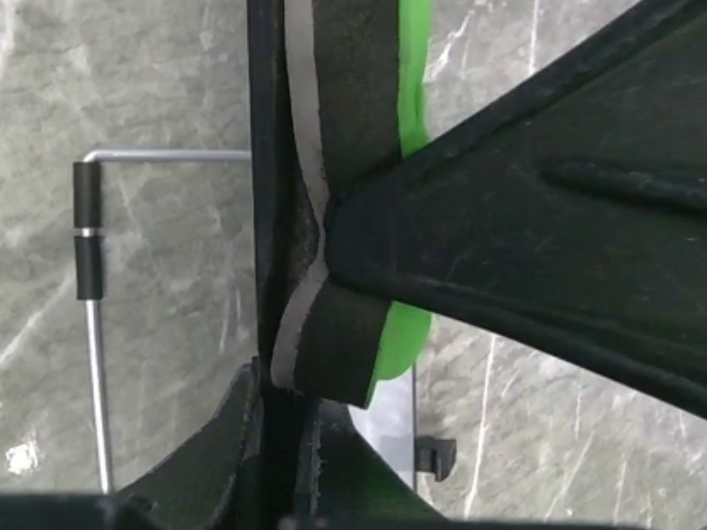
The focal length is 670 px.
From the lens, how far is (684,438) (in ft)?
1.528

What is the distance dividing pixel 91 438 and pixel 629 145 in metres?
0.252

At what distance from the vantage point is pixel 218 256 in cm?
29.5

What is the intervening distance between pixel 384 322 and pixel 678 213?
1.66 inches

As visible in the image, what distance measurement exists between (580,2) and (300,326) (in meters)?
0.356

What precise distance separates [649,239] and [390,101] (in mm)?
39

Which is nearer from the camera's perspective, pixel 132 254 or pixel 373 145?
pixel 373 145

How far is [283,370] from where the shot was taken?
0.343 ft

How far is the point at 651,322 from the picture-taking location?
0.086m

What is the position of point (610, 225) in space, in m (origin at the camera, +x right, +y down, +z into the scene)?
(0.033, -0.005, 0.087)

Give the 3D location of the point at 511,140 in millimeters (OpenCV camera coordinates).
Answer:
(21, -17, 92)

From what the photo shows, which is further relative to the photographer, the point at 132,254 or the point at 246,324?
the point at 246,324

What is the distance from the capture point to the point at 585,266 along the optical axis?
0.089 meters

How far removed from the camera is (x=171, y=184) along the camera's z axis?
0.283 m

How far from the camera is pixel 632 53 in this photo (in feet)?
0.278

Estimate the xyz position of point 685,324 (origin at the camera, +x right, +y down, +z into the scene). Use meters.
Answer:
(0.041, 0.008, 0.084)

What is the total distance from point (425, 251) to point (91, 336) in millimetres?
211

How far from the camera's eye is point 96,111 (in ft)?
0.874

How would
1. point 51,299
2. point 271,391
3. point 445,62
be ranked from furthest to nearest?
point 445,62 → point 51,299 → point 271,391

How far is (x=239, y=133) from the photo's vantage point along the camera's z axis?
0.296 metres

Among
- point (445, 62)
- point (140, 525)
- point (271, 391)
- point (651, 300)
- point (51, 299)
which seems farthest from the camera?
point (445, 62)

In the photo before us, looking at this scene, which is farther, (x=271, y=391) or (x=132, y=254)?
(x=132, y=254)

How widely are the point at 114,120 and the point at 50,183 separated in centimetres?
3.7
